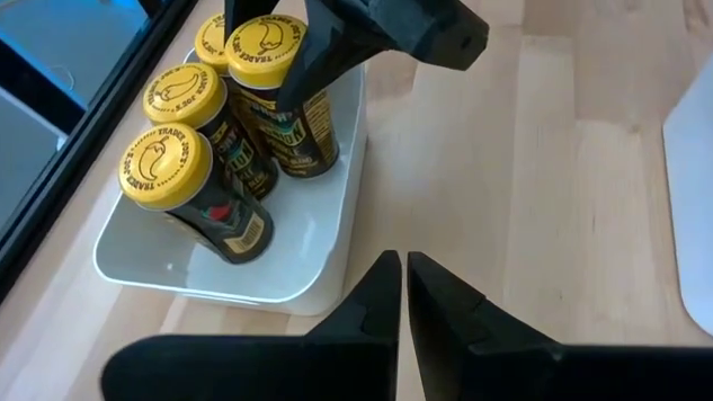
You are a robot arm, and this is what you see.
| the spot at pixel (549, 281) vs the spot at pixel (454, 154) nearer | spot at pixel (549, 281) |
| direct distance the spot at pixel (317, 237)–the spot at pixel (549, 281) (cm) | 16.6 |
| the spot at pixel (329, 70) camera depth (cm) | 19.0 |
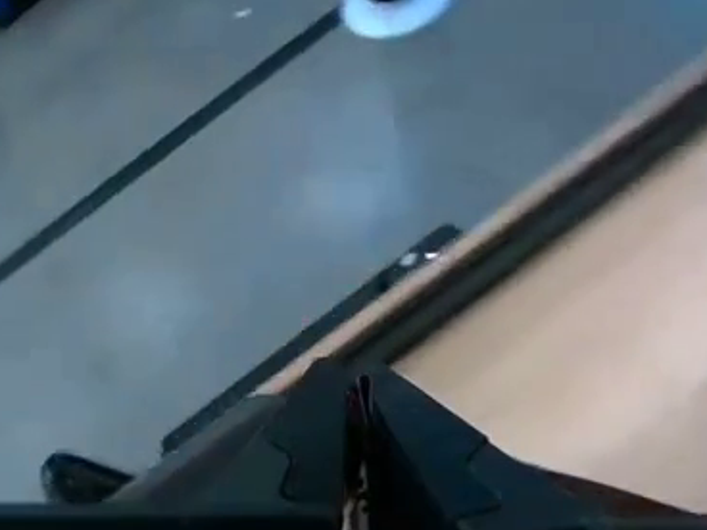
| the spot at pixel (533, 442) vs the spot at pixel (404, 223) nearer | spot at pixel (533, 442) |
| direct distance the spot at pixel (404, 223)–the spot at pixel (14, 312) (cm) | 106.8 |
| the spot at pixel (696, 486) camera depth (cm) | 28.8 |
